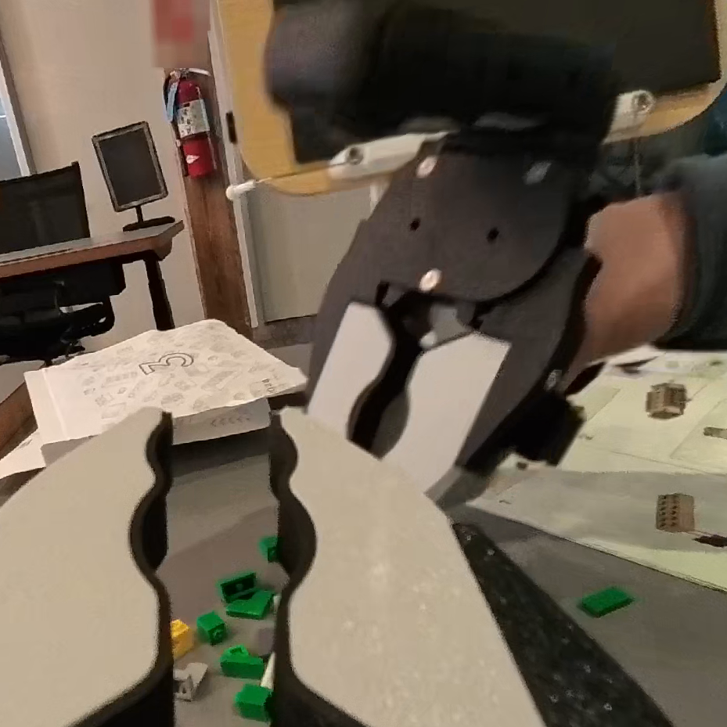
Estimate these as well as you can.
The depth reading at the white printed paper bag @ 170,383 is 0.418 meters.
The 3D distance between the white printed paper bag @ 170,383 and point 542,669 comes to 0.377 meters.
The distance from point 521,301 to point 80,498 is 0.156 meters.
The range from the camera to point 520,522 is 0.306 meters.
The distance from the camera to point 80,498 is 0.089 meters.
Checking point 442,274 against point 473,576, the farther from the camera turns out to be point 442,274.
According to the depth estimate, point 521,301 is 0.212 meters from the camera.
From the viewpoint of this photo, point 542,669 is 0.075 meters away.
